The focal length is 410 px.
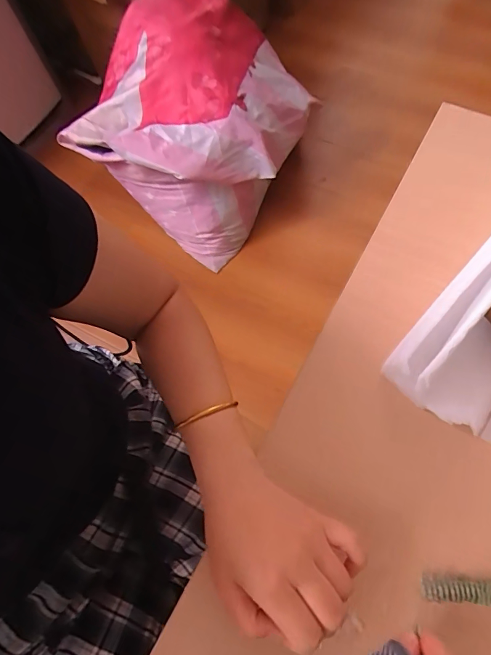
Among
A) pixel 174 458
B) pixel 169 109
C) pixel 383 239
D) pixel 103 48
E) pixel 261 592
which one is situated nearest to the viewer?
pixel 261 592

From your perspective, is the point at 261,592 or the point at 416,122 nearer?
the point at 261,592

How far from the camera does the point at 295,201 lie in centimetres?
134.6

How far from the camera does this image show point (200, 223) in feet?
4.00

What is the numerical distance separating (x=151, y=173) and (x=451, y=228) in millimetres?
878

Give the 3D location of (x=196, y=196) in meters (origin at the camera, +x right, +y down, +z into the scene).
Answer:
(-0.139, -0.373, 1.158)

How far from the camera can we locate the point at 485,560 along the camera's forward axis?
0.32 meters

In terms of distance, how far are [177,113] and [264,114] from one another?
22.8cm

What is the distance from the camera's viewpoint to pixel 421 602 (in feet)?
1.02

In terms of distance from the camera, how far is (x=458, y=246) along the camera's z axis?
16.50 inches

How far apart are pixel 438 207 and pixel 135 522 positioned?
52.1 centimetres

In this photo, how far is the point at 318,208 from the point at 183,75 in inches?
22.40

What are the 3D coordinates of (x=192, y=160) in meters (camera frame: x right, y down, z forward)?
(-0.139, -0.439, 1.071)

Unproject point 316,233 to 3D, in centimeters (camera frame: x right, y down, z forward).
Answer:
(23.1, -30.6, 131.6)

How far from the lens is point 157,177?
3.633 feet

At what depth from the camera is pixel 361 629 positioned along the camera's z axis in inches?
12.08

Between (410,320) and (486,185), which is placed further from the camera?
(486,185)

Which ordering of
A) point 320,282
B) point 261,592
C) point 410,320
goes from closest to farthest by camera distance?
point 261,592
point 410,320
point 320,282

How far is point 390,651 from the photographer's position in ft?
0.85

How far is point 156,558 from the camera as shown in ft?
1.69

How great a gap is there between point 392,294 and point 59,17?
1810 mm

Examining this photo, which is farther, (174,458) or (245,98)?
(245,98)

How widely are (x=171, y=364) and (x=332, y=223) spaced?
1.08 meters
